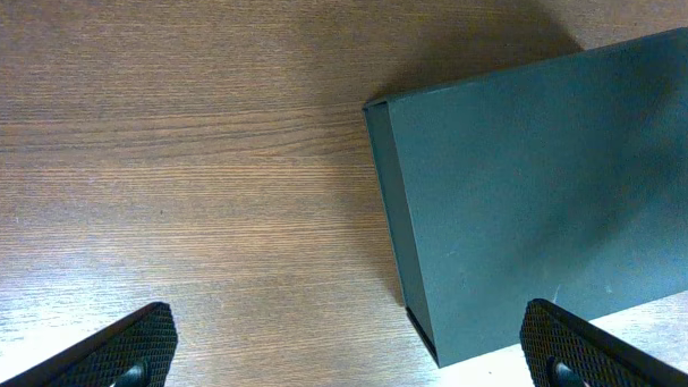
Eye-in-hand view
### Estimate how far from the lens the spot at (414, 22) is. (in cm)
29 centimetres.

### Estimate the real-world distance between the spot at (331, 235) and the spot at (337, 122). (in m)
0.09 metres.

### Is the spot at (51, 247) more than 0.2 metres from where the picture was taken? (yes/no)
Yes.

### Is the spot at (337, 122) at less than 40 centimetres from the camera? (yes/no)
Yes.

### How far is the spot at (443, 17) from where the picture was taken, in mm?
289 millimetres.

